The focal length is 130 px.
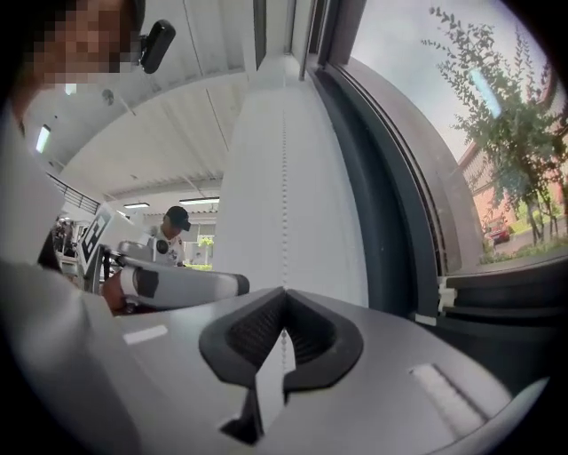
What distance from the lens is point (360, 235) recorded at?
192mm

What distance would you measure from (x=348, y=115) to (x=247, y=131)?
0.754 ft

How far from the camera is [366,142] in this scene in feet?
0.680

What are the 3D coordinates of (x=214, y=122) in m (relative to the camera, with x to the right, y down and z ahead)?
(-0.971, -1.397, 1.427)

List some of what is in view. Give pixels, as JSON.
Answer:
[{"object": "cap", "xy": [177, 216]}, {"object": "bead chain", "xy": [284, 178]}]

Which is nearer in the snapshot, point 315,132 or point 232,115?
point 315,132

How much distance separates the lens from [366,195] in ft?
0.617

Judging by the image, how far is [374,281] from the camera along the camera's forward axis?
0.518 feet

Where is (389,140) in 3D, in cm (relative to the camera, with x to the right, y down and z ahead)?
(16.4, -13.4, 16.0)

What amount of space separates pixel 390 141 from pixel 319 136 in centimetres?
14.7

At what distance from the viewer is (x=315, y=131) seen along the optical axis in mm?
260

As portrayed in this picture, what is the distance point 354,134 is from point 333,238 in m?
0.210

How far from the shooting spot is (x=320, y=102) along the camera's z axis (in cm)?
30.5

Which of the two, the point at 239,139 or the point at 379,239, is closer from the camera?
the point at 379,239

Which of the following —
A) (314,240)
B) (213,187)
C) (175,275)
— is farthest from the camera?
(213,187)

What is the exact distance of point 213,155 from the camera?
2.041m

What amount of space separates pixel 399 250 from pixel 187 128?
2.456 meters

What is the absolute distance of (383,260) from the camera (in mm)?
155
